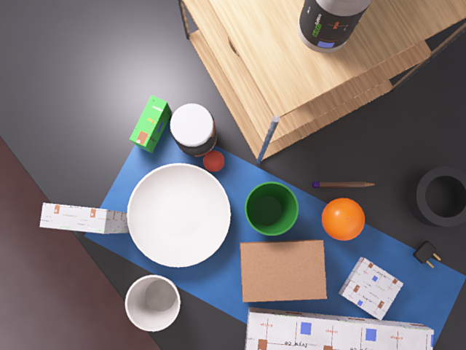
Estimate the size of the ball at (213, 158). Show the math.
Actual size ≈ 3.7 cm
Endpoints: (213, 151), (213, 171)
Size in pixels = 171 - 151 = 20 px
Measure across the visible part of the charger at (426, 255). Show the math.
Actual size ≈ 3.8 cm
Endpoints: (420, 262), (434, 248)
Size in pixels = √((434 - 420)² + (262 - 248)²) = 20 px
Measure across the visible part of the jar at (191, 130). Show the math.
Actual size ≈ 7.5 cm
Endpoints: (174, 140), (213, 120)
Size in pixels = √((213 - 174)² + (140 - 120)²) = 44 px
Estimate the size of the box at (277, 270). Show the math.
Actual size ≈ 14.2 cm
Endpoints: (241, 272), (325, 268)
Size in pixels = √((325 - 241)² + (272 - 268)²) = 84 px
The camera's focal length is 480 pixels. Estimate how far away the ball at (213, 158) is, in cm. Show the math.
Distance = focal length · actual size / size in pixels = 480 · 3.7 / 20 = 88.8 cm
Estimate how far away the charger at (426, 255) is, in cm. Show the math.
Distance = focal length · actual size / size in pixels = 480 · 3.8 / 20 = 91.2 cm
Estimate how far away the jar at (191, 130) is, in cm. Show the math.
Distance = focal length · actual size / size in pixels = 480 · 7.5 / 44 = 81.8 cm
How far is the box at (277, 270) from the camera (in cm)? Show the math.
Distance = focal length · actual size / size in pixels = 480 · 14.2 / 84 = 81.1 cm
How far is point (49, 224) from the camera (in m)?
0.73
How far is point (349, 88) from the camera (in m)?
0.74
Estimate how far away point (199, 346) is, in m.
0.89
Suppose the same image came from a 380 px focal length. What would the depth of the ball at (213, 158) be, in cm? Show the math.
Distance = focal length · actual size / size in pixels = 380 · 3.7 / 20 = 70.3 cm
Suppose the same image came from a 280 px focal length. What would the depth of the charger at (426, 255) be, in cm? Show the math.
Distance = focal length · actual size / size in pixels = 280 · 3.8 / 20 = 53.2 cm
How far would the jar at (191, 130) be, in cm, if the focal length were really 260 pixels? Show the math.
Distance = focal length · actual size / size in pixels = 260 · 7.5 / 44 = 44.3 cm
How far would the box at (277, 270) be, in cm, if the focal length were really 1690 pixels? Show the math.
Distance = focal length · actual size / size in pixels = 1690 · 14.2 / 84 = 285.7 cm
